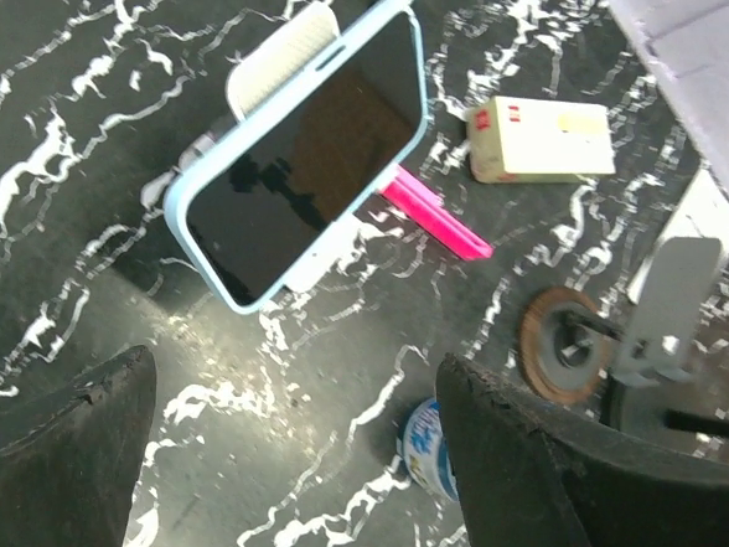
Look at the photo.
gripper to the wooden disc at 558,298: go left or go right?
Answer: Right.
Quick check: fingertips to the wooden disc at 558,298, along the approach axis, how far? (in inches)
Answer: 7.5 in.
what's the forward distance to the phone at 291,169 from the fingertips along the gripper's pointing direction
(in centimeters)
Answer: 10.9 cm.
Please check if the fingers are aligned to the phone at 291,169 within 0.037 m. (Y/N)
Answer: Y.
